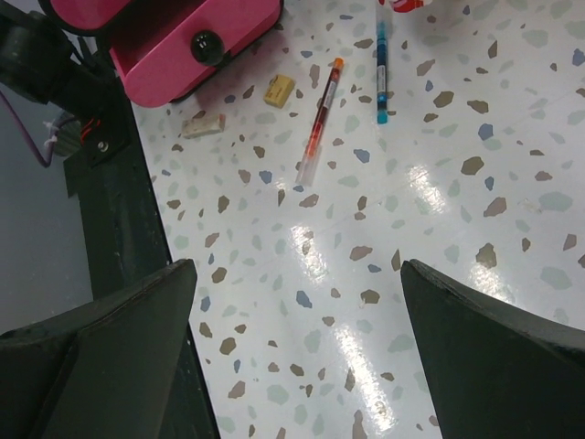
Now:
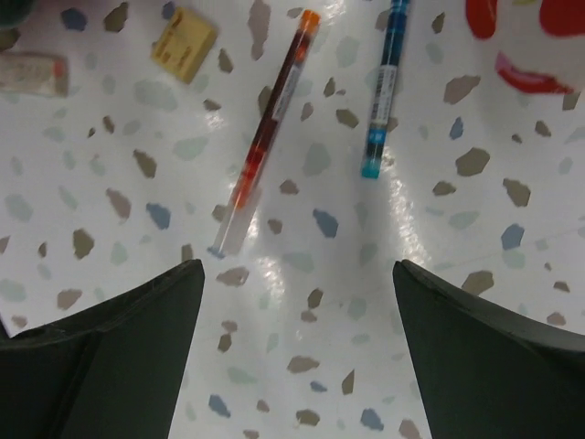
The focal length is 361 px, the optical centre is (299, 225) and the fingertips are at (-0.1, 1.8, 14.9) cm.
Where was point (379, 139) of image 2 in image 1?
[382, 99]
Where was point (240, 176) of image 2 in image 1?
[309, 139]
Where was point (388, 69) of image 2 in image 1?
[380, 67]
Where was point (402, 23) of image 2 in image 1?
[384, 48]
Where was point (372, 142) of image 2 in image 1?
[379, 101]
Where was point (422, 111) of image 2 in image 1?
[406, 83]
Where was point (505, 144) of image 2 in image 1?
[461, 84]
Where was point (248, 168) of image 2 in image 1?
[313, 133]
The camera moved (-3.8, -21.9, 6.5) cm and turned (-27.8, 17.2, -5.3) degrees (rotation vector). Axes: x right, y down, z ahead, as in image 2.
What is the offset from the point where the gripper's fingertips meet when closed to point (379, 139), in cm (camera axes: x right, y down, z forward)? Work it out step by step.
Same point in image 1: (382, 99)
Lens distortion: small
Without the rotation = (382, 99) rotated by (27.8, -17.2, 5.3) degrees = (305, -145)
Disparity in y = -145 - 139 = -284 px
Pixels from centre = -145 - 225 = -370 px
Depth = (focal length * move down - pixels from centre * move ahead) / disparity = (361 * (-21.9) - (-370) * 6.5) / (-284) = (-7905.9 - (-2405)) / (-284) = -5500.9 / (-284) = 19.4 cm
Right of the camera = (x - centre x) * depth / focal length = (379 - 299) * 19.4 / 361 = 4.3 cm
Down from the camera = (y - centre y) * depth / focal length = (139 - 225) * 19.4 / 361 = -4.6 cm
From the fingertips = (right, down, depth) - fingertips = (4.3, -4.6, 19.4) - (-0.1, 1.8, 14.9) = (4.4, -6.4, 4.5) cm
Would the fingertips close on that exact spot? no
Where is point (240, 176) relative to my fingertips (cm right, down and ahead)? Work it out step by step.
Same point in image 1: (309, 139)
Lens distortion: small
Without the rotation = (309, 139) rotated by (27.8, -17.2, 5.3) degrees = (203, -106)
Disparity in y = -106 - 176 = -282 px
Pixels from centre = -106 - 225 = -331 px
Depth = (focal length * move down - pixels from centre * move ahead) / disparity = (361 * (-21.9) - (-331) * 6.5) / (-282) = (-7905.9 - (-2151.5)) / (-282) = -5754.4 / (-282) = 20.4 cm
Right of the camera = (x - centre x) * depth / focal length = (240 - 299) * 20.4 / 361 = -3.3 cm
Down from the camera = (y - centre y) * depth / focal length = (176 - 225) * 20.4 / 361 = -2.8 cm
From the fingertips = (right, down, depth) - fingertips = (-3.3, -2.8, 20.4) - (-0.1, 1.8, 14.9) = (-3.2, -4.6, 5.5) cm
Would the fingertips close on that exact spot? no
